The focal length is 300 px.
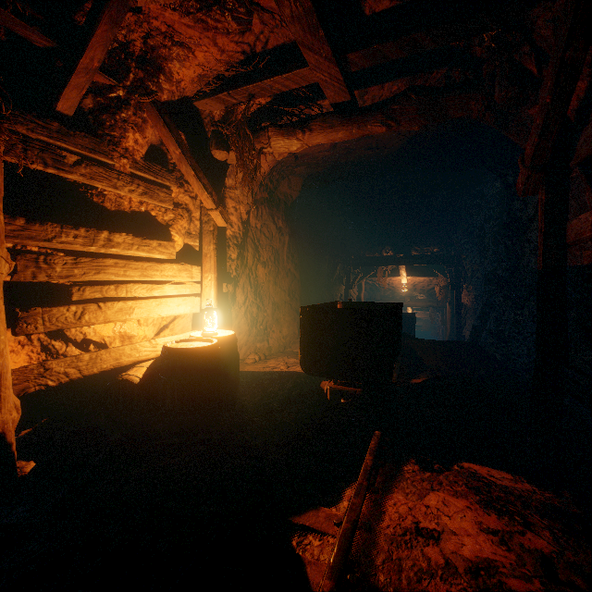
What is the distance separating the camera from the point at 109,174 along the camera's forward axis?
331cm

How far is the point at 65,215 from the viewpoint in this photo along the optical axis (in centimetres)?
317

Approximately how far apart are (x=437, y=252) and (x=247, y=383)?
1008cm

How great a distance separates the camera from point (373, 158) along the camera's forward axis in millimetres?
6496

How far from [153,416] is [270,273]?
4525mm

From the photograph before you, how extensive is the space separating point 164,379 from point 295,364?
3344 mm

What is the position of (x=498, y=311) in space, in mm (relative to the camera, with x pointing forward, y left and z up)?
(6312, -4310, -325)

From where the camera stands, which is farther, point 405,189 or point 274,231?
point 405,189

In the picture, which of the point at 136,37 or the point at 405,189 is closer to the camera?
the point at 136,37

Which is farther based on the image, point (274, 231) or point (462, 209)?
point (462, 209)

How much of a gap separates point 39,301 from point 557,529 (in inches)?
195

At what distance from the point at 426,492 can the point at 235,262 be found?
4.71 m

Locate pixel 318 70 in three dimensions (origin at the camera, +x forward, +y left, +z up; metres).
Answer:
(3.15, -0.24, 2.39)

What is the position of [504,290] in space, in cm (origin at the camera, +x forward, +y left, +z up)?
(620, -437, 11)

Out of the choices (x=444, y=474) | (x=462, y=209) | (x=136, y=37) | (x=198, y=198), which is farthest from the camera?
(x=462, y=209)

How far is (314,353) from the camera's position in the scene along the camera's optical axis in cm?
333

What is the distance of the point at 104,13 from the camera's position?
2.52m

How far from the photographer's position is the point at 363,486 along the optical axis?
234cm

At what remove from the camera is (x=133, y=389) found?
11.1 feet

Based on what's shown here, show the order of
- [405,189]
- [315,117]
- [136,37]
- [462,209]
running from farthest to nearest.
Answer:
[462,209] > [405,189] > [315,117] > [136,37]

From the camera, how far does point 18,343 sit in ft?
10.2

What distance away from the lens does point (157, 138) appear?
3.92 meters

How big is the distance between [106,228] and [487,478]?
15.3ft
